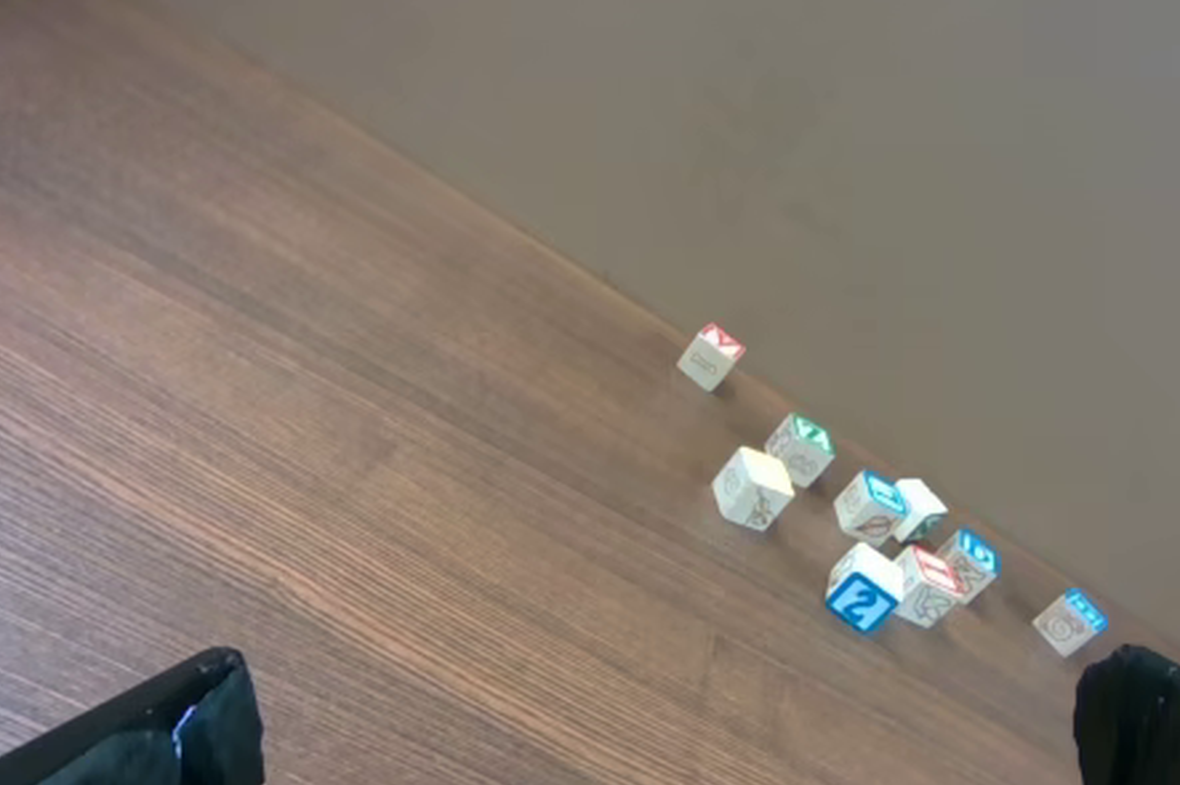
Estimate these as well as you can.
Q: With a gradient filter shading the upper part of the frame, which of the blue-edged cube at pixel (x=861, y=594) or the pale airplane cube at pixel (x=715, y=349) receives heavier shading?
A: the pale airplane cube
Q: Measuring in pixels up from the bottom edge of the photo, is the blue-edged cube at pixel (x=861, y=594) at a lesser height than the pale airplane cube at pixel (x=715, y=349)?
A: yes
